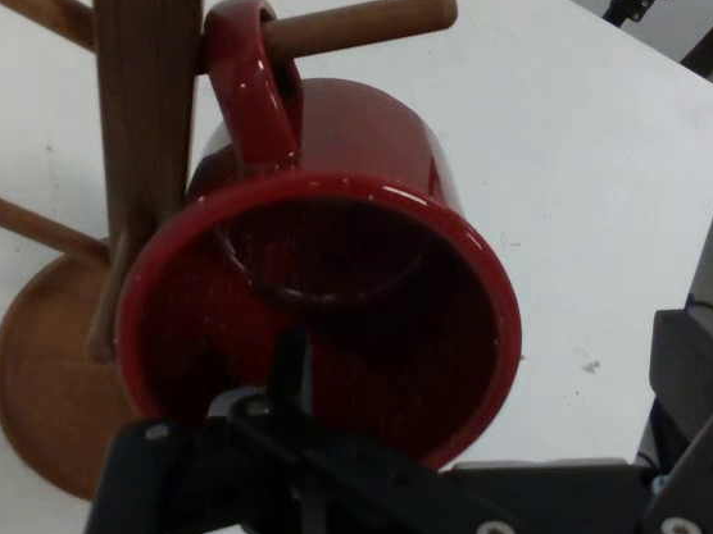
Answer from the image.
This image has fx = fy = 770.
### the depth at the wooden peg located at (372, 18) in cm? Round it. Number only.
17

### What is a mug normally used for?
Drinking hot beverages.

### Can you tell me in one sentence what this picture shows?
A red mug hangs by its handle from a wooden mug rack on a white table, with dark gripper parts in the foreground.

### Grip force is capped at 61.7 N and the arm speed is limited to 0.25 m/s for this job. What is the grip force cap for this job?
61.7 N

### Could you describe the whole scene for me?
A glossy red mug hangs from a peg on a wooden stand with a round base, its open mouth facing the camera. The stand is on a white tabletop that has a few small marks. Black and grey gripper parts reach in from the bottom and right of the view.

